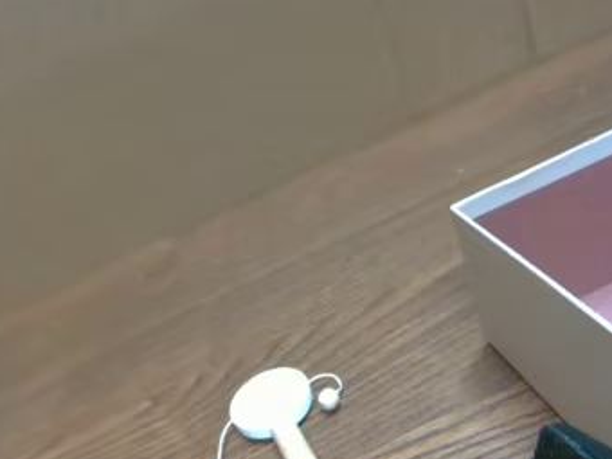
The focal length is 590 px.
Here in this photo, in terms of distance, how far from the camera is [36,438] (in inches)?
15.72

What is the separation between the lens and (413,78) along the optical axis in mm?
612

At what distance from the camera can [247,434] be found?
331 mm

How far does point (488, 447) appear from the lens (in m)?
0.28

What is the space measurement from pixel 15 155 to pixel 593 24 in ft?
1.98

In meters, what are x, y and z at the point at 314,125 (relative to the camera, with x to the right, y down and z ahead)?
(0.007, -0.107, 0.604)

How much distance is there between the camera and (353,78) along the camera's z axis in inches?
23.41

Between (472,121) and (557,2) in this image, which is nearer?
(472,121)

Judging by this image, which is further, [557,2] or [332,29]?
[557,2]

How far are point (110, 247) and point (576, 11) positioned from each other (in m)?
0.54

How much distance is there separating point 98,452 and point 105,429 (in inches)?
0.74

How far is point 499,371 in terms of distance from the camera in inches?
12.48

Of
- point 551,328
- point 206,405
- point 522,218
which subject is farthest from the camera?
point 206,405

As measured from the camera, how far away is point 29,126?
1.735ft

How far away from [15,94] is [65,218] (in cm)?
13.0

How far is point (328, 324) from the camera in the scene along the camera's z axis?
398mm

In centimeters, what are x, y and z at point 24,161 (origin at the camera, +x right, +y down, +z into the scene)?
(-27.2, -6.6, 54.0)

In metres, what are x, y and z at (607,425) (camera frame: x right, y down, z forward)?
(0.119, 0.078, 0.241)

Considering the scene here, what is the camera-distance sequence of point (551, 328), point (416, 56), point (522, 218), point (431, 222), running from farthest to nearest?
point (416, 56)
point (431, 222)
point (522, 218)
point (551, 328)

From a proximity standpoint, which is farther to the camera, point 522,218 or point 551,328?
point 522,218

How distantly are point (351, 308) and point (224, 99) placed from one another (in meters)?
0.27

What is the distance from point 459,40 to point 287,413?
44.0 centimetres

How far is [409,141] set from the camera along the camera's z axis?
596mm
